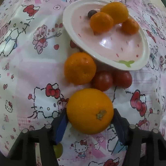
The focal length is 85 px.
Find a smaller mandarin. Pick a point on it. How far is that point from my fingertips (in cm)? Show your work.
Where the fingertips would meet: at (89, 110), depth ≈ 13.1 cm
Smaller mandarin: at (79, 68), depth ≈ 9.9 cm
Ahead = object depth − fingertip depth = 9.9 − 13.1 = -3.2 cm
Right of the fingertips ≈ -1.2 cm
Down from the fingertips ≈ -5.8 cm
Distance = √(ahead² + right² + down²) = √((-3.2)² + (-1.2)² + (-5.8)²) = 6.7 cm
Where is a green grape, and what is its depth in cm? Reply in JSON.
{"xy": [59, 149], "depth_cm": 9.3}
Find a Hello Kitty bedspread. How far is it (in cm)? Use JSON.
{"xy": [20, 66], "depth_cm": 9.2}
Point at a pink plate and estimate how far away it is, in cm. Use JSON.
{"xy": [137, 54], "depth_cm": 15.3}
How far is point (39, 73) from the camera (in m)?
0.10
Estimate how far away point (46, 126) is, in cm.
7.1
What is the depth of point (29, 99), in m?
0.10
